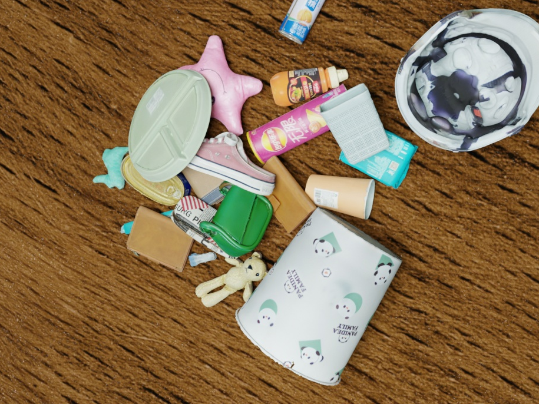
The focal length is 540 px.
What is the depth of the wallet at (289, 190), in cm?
105.8
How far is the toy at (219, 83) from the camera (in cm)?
106.8
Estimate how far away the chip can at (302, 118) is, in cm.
104.4
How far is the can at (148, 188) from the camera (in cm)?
112.0
